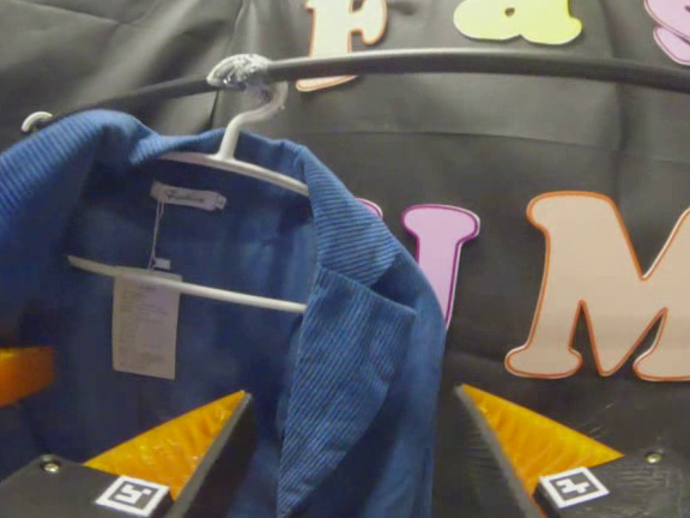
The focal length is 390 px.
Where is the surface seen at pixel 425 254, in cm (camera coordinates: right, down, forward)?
(12.9, -0.7, 60.0)

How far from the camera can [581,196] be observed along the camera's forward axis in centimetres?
44.6

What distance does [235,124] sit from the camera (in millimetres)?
245

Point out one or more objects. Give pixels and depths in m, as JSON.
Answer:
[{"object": "rail", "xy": [538, 67], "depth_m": 0.178}, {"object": "paper tag", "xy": [145, 323], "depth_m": 0.235}]

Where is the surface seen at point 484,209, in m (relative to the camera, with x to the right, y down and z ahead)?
(0.214, -0.084, 0.552)

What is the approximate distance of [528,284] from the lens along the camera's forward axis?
0.515 metres

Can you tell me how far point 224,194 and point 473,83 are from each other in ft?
1.720

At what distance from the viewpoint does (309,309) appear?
0.257 metres

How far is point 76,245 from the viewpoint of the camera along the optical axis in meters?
0.194

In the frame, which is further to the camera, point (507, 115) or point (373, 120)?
point (373, 120)

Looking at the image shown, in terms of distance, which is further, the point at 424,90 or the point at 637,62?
the point at 424,90

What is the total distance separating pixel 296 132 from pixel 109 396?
0.674 metres

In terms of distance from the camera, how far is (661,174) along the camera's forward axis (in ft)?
1.347

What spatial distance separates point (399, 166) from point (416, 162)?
31 millimetres

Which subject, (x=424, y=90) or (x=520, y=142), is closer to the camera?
(x=520, y=142)

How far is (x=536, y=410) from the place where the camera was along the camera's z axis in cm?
51.1

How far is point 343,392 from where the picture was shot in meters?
0.260

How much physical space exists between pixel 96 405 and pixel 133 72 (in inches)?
31.76
